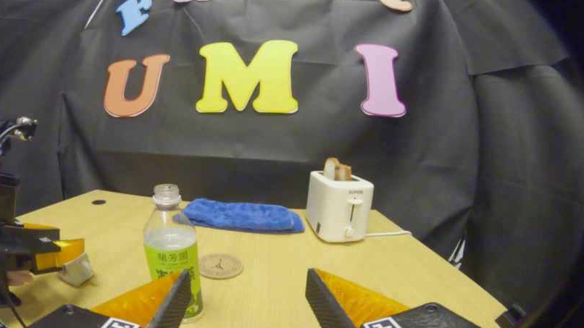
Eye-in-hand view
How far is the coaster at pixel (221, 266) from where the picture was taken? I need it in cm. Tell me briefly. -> Close to 35.6 cm.
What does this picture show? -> A wooden table holds a bottle with a green label, a folded blue towel, a round coaster and a white toaster with bread in it, in front of a black curtain with colorful letters, with gripper fingers in the foreground.
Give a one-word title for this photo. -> Tabletop
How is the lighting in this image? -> The table is brightly and evenly lit, while the black backdrop stays dark.
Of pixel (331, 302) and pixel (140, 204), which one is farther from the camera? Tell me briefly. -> Looks like pixel (140, 204).
